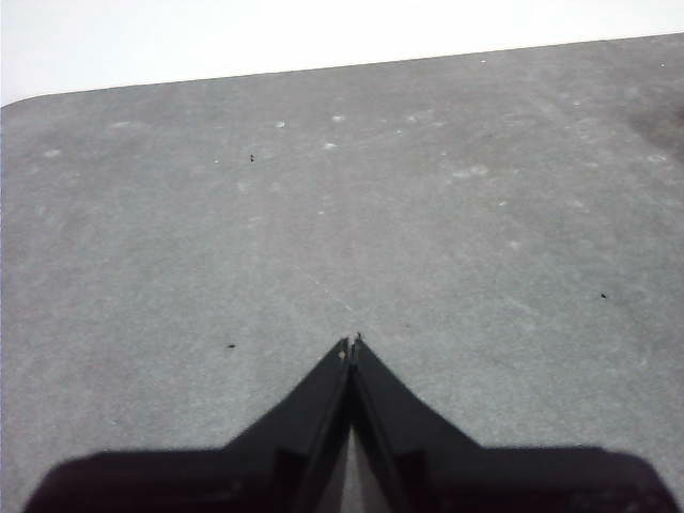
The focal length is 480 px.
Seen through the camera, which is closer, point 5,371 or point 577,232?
point 5,371

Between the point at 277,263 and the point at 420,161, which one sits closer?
the point at 277,263

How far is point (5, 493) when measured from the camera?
210mm

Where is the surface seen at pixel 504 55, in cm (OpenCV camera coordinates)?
(21.3, -27.8, 67.0)

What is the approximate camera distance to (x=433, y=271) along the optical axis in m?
0.314

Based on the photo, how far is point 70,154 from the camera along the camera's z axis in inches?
19.45

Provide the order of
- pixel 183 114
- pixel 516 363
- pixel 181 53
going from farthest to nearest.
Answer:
1. pixel 181 53
2. pixel 183 114
3. pixel 516 363

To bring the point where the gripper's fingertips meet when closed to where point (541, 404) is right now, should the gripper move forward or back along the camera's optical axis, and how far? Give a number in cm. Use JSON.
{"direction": "forward", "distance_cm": 9.8}

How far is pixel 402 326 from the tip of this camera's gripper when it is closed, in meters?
0.147

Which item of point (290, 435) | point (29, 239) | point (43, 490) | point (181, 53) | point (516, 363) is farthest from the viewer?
point (181, 53)

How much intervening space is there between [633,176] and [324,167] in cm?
25.7

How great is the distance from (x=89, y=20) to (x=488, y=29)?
0.521 m

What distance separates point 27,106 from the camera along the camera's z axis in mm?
621

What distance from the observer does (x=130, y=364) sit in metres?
0.266

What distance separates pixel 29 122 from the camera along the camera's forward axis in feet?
1.884

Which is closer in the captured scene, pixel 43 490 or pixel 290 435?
pixel 43 490

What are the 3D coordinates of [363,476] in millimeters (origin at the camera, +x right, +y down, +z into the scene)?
(3, 48, 108)

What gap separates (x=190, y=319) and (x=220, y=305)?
0.019 metres

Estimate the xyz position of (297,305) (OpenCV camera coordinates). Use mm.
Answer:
(-32, 29, 296)

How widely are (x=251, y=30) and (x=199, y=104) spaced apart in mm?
131

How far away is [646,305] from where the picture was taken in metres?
0.278

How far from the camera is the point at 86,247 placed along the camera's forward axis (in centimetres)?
35.8

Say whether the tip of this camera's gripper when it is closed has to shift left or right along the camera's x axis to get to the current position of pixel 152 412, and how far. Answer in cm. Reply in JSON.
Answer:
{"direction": "left", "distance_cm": 9.8}

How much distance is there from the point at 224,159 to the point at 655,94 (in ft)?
1.524

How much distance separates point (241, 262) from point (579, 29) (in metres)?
0.631

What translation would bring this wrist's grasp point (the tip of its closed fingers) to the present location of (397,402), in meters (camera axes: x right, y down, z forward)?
(0.009, 0.001, -0.038)

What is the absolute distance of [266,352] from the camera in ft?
0.877
